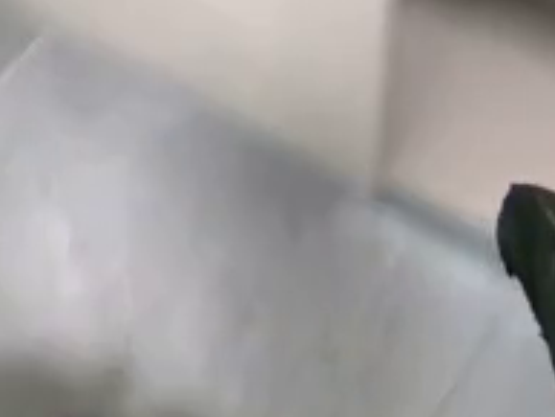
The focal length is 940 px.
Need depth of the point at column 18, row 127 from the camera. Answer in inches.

39.8 in

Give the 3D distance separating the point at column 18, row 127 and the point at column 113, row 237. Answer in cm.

18.4 cm

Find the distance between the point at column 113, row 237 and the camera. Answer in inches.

37.0 in

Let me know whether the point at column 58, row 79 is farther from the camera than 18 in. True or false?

True

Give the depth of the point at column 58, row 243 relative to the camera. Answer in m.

0.939 m

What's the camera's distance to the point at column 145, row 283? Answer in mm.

914 mm

